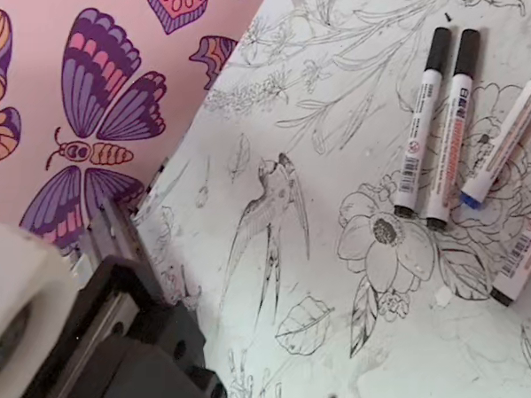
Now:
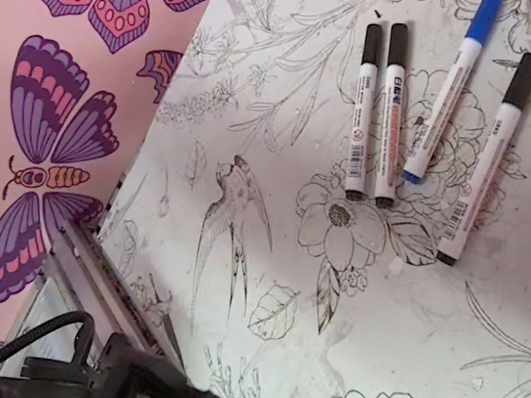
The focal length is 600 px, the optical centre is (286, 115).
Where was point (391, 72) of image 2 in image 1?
[457, 82]
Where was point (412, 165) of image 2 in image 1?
[472, 187]
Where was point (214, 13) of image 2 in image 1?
[272, 2]
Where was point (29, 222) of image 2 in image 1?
[69, 195]
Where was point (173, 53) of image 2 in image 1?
[228, 40]
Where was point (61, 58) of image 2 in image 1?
[115, 34]
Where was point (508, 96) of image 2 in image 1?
out of view
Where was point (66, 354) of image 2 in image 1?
hidden
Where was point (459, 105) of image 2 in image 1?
out of view
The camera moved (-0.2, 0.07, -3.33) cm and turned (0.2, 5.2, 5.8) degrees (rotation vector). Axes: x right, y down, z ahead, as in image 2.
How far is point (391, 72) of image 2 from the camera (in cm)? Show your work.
Match in image 1: (457, 82)
Lens distortion: small
Corrected for the turn = (457, 82) rotated by (-0.2, -5.2, -5.8) degrees = (396, 71)
Shift in x = 396 - 391 = 5 px, too small to triangulate
Depth ~ 45.9 cm
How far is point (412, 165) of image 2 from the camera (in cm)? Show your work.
Match in image 1: (472, 187)
Lens distortion: small
Corrected for the turn = (472, 187) rotated by (-0.2, -5.2, -5.8) degrees = (420, 171)
Shift in x = 420 - 412 = 8 px, too small to triangulate
Depth ~ 41.7 cm
